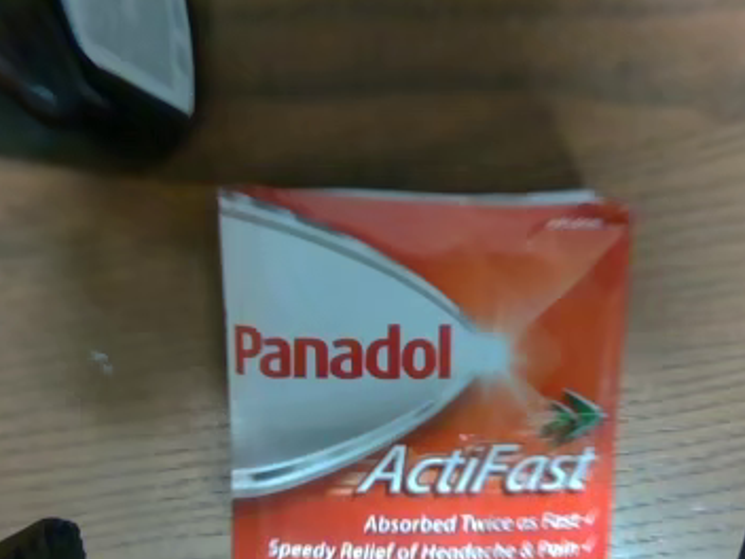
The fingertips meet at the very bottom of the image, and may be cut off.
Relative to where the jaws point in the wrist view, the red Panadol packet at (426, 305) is 0.02 m up.
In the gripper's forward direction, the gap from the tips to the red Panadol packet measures 0.03 m.
